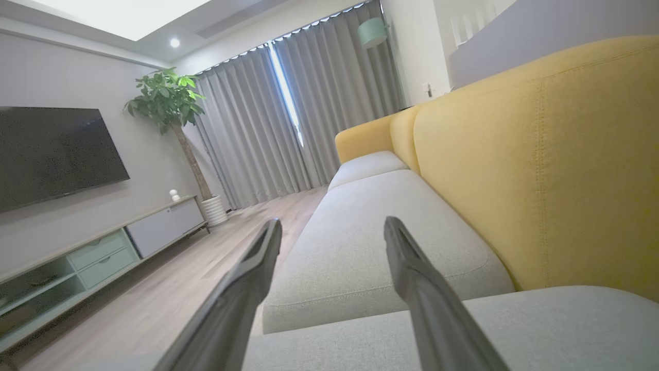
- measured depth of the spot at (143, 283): 2040mm
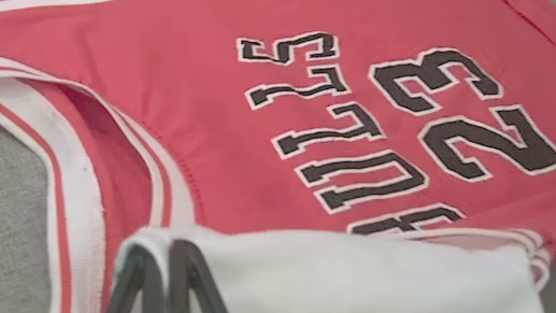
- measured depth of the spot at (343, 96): 288mm
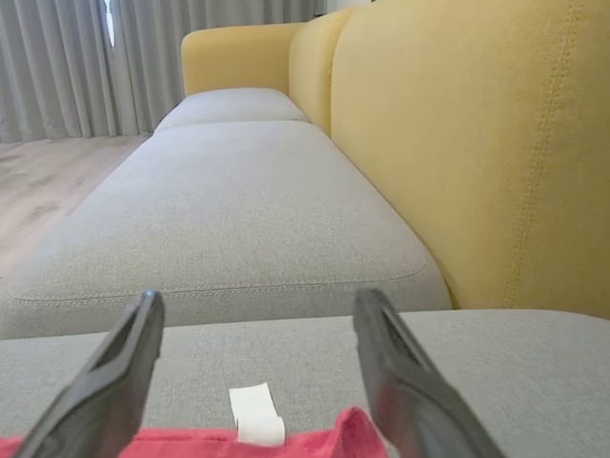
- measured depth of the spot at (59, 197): 2017mm
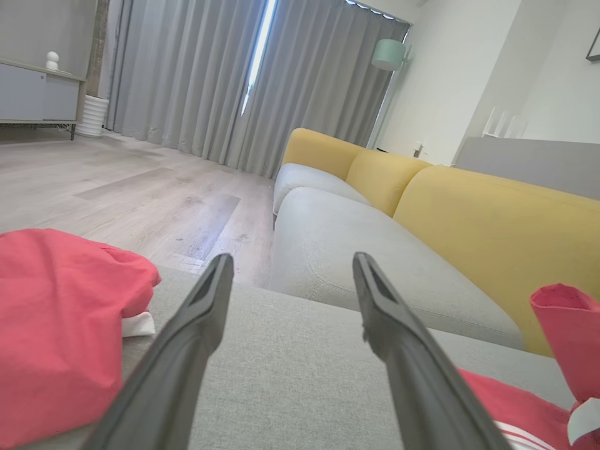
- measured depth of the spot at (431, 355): 66mm
